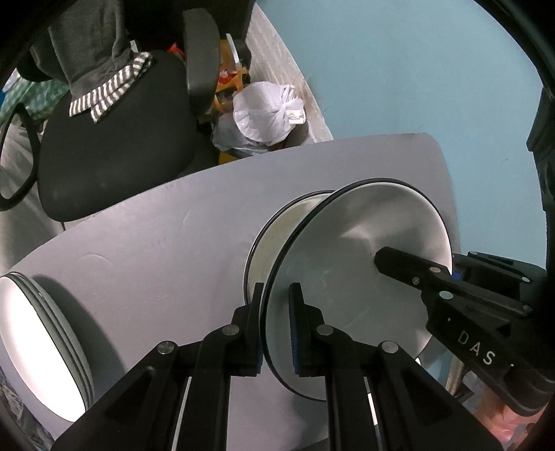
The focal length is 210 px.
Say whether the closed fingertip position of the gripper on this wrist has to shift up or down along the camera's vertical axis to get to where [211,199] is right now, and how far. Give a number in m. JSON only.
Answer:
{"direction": "up", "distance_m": 0.062}

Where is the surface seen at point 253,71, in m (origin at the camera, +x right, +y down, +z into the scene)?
(-0.101, -0.714, 0.734)

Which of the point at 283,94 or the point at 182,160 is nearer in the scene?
the point at 182,160

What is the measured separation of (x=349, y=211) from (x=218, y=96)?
65.7 cm

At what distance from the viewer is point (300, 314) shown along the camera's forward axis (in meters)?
0.08

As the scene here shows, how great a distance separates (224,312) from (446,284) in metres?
0.16

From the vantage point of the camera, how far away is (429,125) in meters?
0.23

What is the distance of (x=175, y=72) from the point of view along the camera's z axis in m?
0.34

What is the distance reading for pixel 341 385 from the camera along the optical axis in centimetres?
4.7

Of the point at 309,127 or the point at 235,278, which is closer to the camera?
the point at 235,278

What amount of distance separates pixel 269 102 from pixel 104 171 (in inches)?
17.35

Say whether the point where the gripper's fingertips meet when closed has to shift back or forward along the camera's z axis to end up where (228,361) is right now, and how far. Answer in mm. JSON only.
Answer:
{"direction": "back", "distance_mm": 68}

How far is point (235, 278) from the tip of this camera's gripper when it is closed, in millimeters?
51

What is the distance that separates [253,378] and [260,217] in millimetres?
155

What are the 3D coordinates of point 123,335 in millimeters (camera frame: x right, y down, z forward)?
(-140, 94, 142)

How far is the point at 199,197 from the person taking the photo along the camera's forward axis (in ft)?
0.53

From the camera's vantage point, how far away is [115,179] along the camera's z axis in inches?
12.93

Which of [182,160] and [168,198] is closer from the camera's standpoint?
[168,198]

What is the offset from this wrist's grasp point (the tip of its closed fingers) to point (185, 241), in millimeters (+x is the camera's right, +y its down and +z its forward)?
(-72, -28, 28)

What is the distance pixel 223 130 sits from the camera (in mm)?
570

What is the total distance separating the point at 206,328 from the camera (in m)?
0.16

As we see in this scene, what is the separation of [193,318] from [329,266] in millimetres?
120

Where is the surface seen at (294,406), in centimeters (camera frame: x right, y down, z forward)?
(2.1, 19.8, 18.4)

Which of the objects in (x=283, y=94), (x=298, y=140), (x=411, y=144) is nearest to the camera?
(x=411, y=144)

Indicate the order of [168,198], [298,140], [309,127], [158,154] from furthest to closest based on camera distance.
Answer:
[298,140]
[309,127]
[158,154]
[168,198]

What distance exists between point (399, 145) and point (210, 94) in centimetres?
25.4

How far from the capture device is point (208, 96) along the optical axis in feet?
0.78
